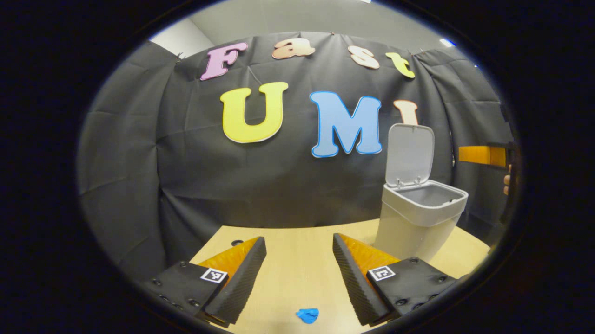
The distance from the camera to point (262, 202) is 63.7 cm.
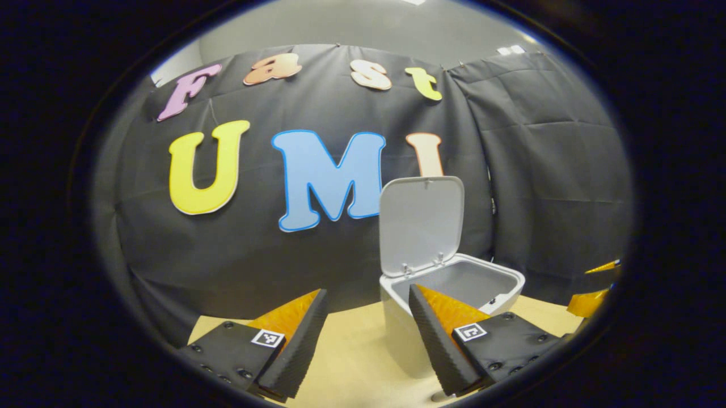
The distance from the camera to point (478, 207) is 65.9 cm.
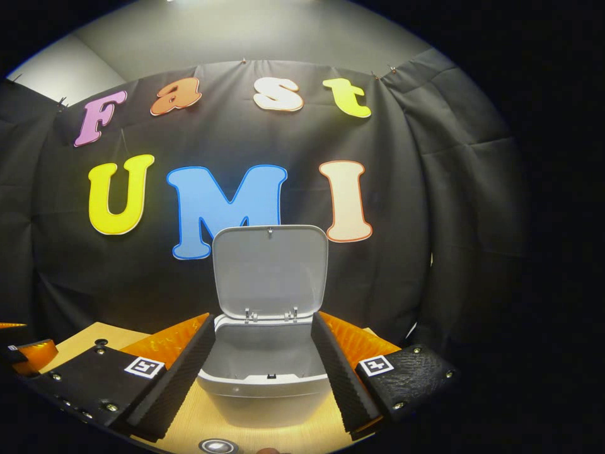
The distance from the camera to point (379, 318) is 65.7 cm.
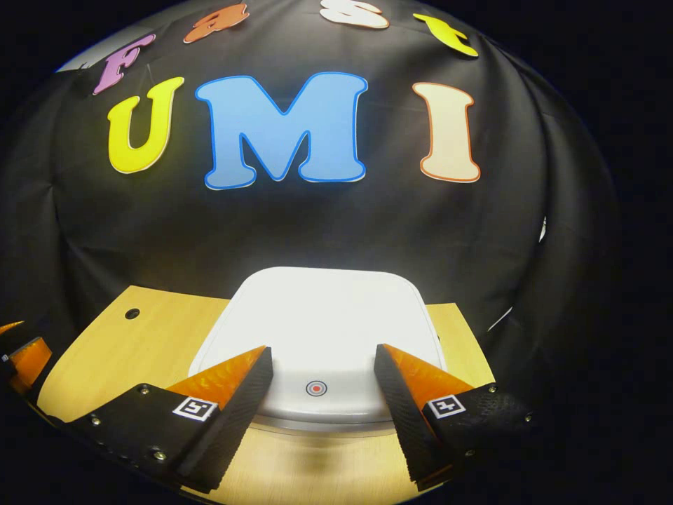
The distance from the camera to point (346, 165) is 44.3 cm.
